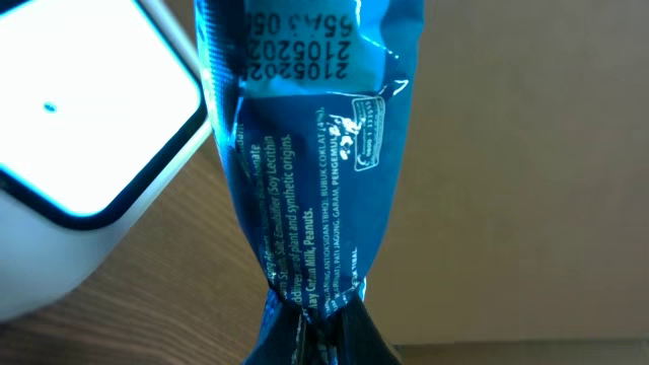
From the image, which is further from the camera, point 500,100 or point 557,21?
point 500,100

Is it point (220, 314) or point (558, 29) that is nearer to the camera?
point (558, 29)

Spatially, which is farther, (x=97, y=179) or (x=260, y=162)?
(x=97, y=179)

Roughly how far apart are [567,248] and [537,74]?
27.1 centimetres

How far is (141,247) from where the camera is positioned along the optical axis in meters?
0.203

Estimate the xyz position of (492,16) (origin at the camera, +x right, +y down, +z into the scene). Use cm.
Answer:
(10.5, -10.1, 20.1)

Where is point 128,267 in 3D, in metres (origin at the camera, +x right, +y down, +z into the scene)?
(-0.114, 0.051, 0.193)

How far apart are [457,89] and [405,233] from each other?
19.3 centimetres

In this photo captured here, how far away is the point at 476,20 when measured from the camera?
0.667 ft

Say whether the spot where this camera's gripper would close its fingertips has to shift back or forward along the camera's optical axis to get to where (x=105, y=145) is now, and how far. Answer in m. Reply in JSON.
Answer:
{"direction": "forward", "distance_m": 0.026}

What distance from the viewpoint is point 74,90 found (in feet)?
0.370

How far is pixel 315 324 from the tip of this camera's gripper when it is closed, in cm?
2.0

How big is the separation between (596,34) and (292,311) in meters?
0.255

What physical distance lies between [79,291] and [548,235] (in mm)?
436

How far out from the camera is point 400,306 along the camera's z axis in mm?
546

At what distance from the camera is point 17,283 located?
0.116 meters

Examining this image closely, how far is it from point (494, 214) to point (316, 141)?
1.133 ft

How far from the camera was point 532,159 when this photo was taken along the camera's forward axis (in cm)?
28.8

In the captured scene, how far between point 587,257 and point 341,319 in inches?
18.50

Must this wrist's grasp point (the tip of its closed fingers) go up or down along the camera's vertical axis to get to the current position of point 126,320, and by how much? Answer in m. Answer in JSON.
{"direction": "down", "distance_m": 0.044}

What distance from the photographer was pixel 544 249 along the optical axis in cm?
39.9

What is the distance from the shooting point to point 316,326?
75 millimetres

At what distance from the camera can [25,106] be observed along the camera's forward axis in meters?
0.102

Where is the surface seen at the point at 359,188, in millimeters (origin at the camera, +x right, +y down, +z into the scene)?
(8, 1, 68)

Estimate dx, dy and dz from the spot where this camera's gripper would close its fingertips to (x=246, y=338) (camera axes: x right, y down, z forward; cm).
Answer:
(-6.1, 9.4, 17.4)

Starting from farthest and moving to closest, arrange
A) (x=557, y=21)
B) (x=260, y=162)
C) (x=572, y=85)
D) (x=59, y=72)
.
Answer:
1. (x=572, y=85)
2. (x=557, y=21)
3. (x=59, y=72)
4. (x=260, y=162)

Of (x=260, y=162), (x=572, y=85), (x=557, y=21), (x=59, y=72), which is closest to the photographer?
(x=260, y=162)
